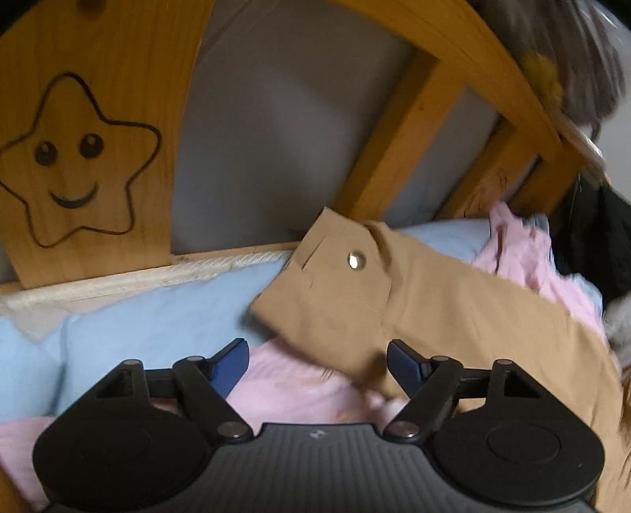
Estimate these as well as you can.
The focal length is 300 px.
Prompt: Estimate how far the point at 479,240 lies from the point at 178,356 in the physical scene.
a. 4.7 in
b. 14.0 in
c. 8.1 in
Response: b. 14.0 in

Prompt: The point at 288,408 — depth?
a. 5.0 in
b. 1.2 in
c. 10.1 in
d. 2.5 in
Response: a. 5.0 in

Prompt: How far does the camera sit from the point at 479,240?
a. 2.2 in
b. 13.3 in
c. 7.3 in
d. 4.0 in
Response: b. 13.3 in

Prompt: Checking: how far is the point at 359,167 from my camera right now?
a. 6.4 in
b. 18.8 in
c. 13.1 in
d. 9.2 in
Response: d. 9.2 in

